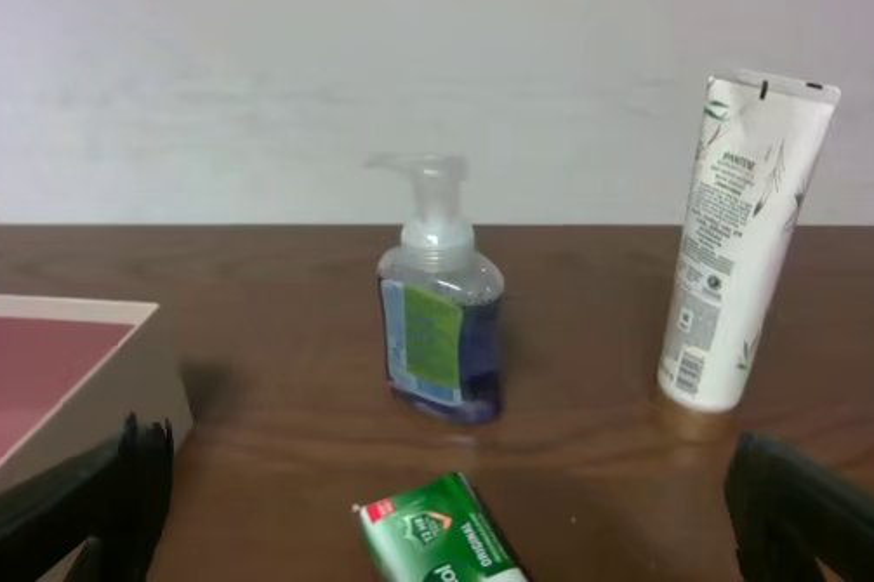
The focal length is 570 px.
> In the robot's wrist image, does the tool tip move up or down to aim at the green soap bar?
down
> Tell me how much farther the gripper must advance to line up with the white lotion tube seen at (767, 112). Use mm.
about 191 mm
> Please say distance from gripper finger tip until the pump soap bottle. Use mm.
about 215 mm
> would 200 mm of forward travel leave the gripper short of the green soap bar
Yes or no?
no
> Along the hand's up/down axis, how far is the white lotion tube from the gripper's pointing line, in mm?
up by 29 mm
